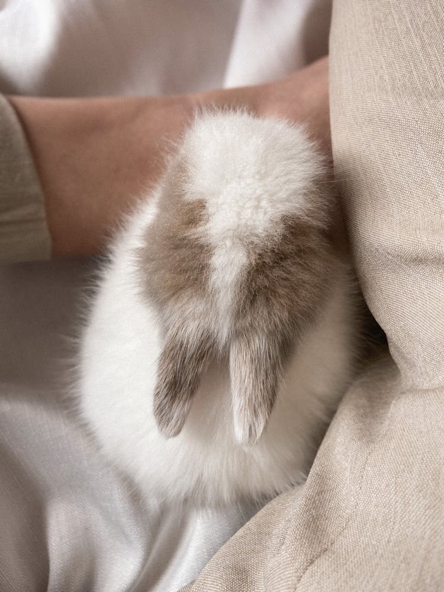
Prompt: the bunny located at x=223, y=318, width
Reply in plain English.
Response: Width-wise, the bunny located at x=223, y=318 comes in at 10.0 cm.

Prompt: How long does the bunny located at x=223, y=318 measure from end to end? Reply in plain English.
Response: Based on the photo, the length of the bunny located at x=223, y=318 is estimated at 14.5 cm.

